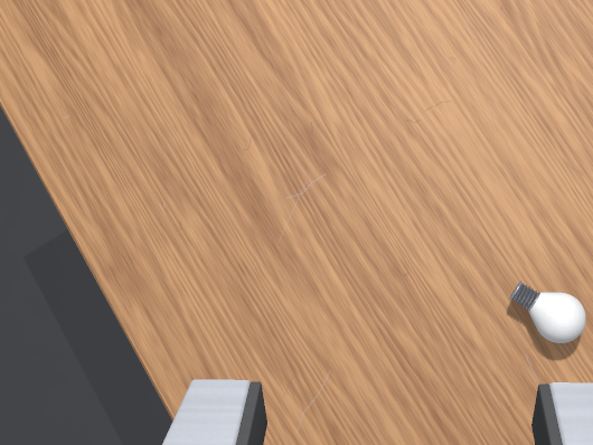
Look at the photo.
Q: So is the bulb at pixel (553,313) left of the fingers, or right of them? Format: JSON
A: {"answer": "right"}
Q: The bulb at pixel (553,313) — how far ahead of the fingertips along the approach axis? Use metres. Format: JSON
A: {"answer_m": 0.192}
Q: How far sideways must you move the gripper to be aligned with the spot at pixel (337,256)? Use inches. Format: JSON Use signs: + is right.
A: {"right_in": -1.4}
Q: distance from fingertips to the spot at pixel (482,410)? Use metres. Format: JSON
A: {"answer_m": 0.278}
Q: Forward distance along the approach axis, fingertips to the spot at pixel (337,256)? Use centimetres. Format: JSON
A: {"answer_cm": 23.7}
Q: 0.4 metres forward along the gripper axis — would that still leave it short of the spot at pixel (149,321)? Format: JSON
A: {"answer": false}
